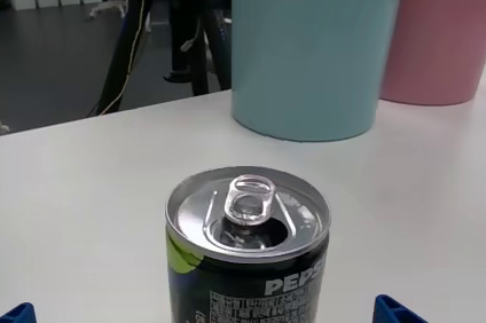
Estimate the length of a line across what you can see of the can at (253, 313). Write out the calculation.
Actual size ≈ 4.8 cm
Edge pixels: (172, 313), (315, 313)
Size in pixels = 315 − 172 = 143 px
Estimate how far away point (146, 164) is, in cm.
38.5
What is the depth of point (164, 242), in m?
0.29
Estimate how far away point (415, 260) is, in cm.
26.9
